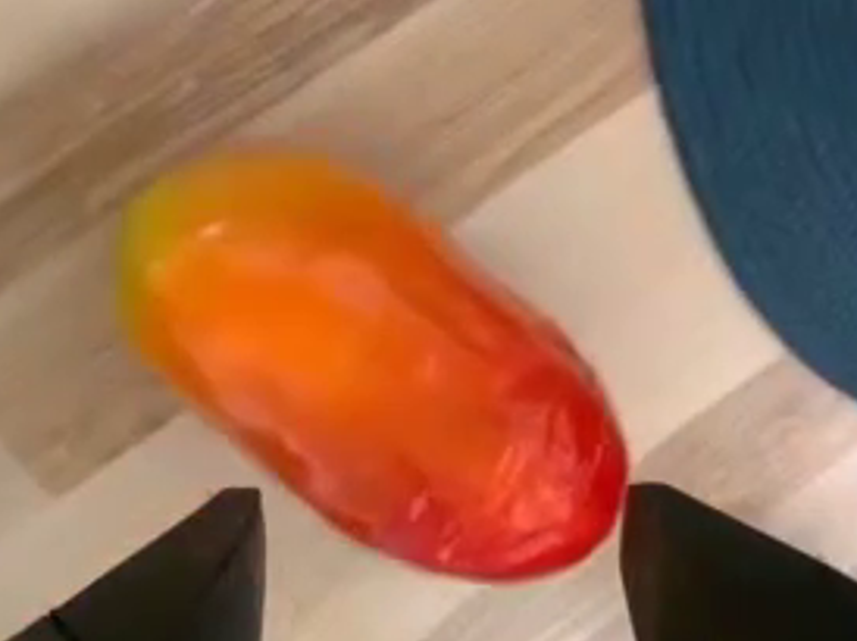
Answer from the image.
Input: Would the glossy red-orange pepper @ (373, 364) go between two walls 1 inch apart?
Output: no
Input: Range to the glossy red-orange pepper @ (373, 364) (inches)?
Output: 7 inches
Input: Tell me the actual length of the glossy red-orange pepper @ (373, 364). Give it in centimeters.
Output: 10 centimeters
